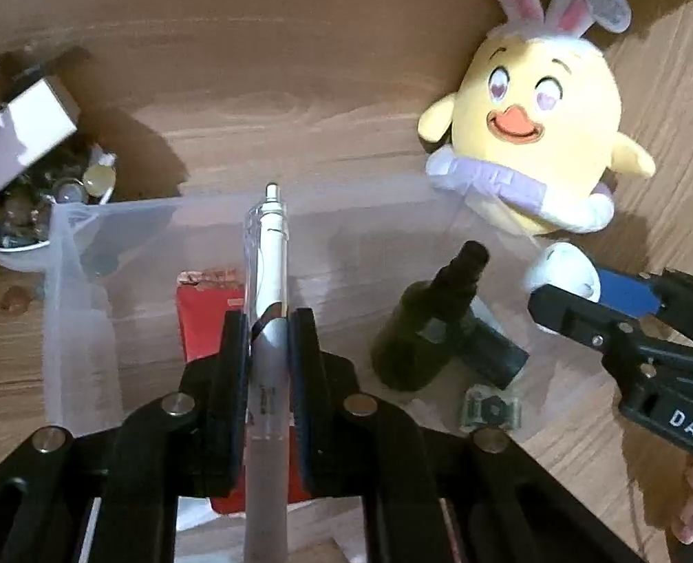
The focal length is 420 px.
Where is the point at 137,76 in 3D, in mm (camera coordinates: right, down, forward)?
(-136, -134, 231)

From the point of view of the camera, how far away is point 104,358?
19.2cm

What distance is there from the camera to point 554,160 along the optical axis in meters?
0.284

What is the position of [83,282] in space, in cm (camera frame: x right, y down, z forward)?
(-13.1, 0.4, 18.3)

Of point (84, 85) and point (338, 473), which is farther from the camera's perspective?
point (84, 85)

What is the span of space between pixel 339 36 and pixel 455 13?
11.8cm

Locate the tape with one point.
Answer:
(563, 270)

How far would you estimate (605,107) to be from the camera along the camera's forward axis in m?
0.270

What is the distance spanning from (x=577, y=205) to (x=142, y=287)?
30.1 cm

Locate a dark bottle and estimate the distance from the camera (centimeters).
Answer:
[428,316], 20.5 centimeters

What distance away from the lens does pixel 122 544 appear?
1.78 inches

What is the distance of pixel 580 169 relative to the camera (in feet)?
0.938

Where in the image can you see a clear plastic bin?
(80,255)

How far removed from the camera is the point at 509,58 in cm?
28.5

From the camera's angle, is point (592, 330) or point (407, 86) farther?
point (407, 86)

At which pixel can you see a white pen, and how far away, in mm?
(269, 267), 135 mm

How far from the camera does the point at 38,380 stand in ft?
0.588

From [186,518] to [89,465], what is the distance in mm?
103

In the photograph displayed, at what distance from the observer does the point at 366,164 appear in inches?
15.63

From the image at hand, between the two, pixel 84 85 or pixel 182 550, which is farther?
pixel 84 85

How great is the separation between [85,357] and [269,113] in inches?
8.97
